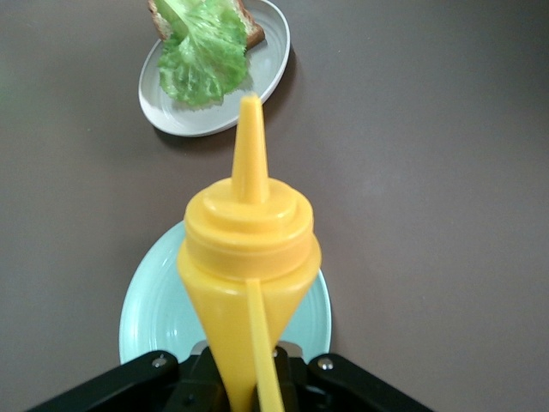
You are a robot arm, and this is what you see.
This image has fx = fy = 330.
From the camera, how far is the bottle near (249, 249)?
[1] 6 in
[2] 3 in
2
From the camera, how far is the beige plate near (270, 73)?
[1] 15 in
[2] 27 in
1
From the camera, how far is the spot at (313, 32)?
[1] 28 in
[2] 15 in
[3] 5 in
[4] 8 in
2
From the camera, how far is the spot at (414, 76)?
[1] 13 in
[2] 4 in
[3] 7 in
1
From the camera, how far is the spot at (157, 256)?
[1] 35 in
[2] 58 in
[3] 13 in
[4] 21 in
3
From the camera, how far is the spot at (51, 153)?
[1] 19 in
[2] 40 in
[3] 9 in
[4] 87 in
1
